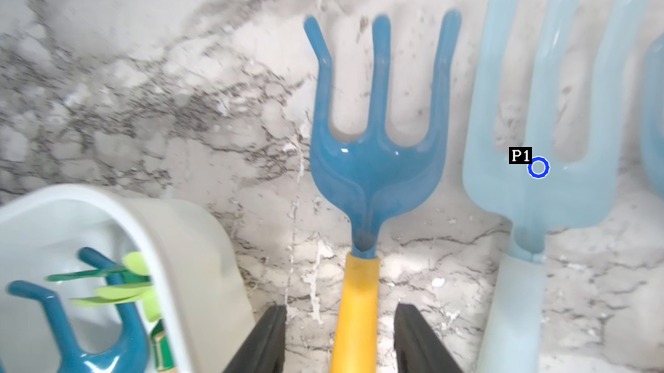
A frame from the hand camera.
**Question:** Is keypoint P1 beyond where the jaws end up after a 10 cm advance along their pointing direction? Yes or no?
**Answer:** No.

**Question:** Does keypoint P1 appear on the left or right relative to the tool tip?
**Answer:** Right.

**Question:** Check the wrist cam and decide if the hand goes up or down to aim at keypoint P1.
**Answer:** Up.

